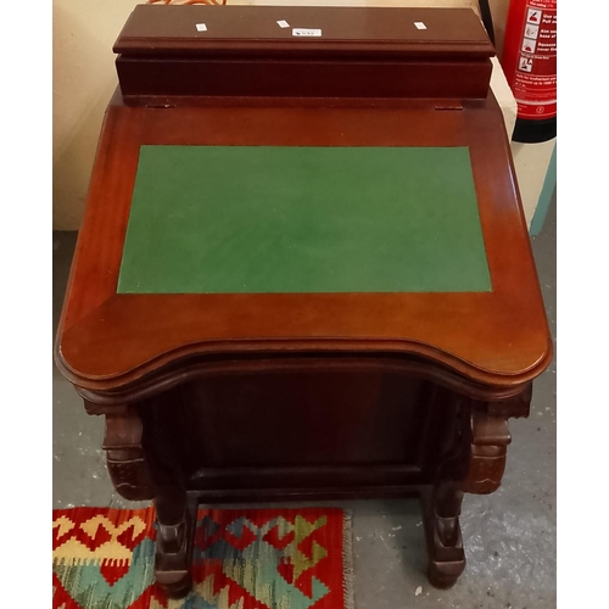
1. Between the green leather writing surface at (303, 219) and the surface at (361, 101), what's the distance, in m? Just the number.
0.23
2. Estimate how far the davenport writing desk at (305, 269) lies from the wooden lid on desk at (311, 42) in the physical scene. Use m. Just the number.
0.35
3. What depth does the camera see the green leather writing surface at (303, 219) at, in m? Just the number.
1.21
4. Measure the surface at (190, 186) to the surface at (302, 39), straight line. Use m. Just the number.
0.27
